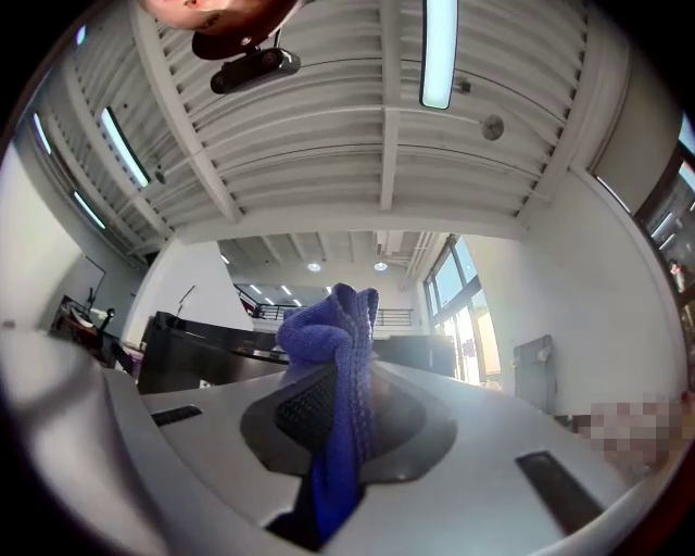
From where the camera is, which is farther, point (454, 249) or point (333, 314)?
point (454, 249)

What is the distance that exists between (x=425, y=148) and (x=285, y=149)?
1.328 m

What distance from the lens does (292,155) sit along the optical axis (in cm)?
132.2

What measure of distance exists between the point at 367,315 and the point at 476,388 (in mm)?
75

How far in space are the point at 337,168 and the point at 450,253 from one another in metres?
4.321

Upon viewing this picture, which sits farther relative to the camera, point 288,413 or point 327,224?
point 327,224

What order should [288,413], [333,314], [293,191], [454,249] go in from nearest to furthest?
[288,413]
[333,314]
[293,191]
[454,249]

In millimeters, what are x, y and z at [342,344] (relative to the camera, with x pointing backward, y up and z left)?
(-95, -39, 6)

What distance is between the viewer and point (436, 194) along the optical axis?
1.639 metres

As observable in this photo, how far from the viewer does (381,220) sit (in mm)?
1700

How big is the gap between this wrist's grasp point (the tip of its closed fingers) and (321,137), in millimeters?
1779

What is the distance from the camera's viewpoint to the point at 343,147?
1.272 metres

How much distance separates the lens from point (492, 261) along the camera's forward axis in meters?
2.290

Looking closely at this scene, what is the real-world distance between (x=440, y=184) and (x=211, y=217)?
123.38 inches

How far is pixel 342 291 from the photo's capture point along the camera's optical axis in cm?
11.4

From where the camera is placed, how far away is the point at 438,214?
1680 mm

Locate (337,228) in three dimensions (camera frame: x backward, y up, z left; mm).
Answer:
(-1827, 598, 179)

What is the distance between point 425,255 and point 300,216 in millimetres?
4898

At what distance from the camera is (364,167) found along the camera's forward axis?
4.762 feet

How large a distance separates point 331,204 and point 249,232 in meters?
1.140

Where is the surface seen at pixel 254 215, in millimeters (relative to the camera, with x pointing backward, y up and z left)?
(-1879, 853, 1284)

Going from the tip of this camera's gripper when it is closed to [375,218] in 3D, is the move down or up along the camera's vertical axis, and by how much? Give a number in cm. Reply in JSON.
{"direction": "up", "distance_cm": 72.1}

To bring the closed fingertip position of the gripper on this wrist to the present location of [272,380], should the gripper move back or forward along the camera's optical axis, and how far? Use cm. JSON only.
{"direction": "back", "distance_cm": 3.5}

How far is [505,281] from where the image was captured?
6.528ft

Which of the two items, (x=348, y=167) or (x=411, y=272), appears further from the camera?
(x=411, y=272)

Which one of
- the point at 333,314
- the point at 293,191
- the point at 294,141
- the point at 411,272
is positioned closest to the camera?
the point at 333,314

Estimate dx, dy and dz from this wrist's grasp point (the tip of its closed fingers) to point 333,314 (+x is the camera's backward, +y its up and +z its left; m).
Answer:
(-0.001, 0.031, 0.006)
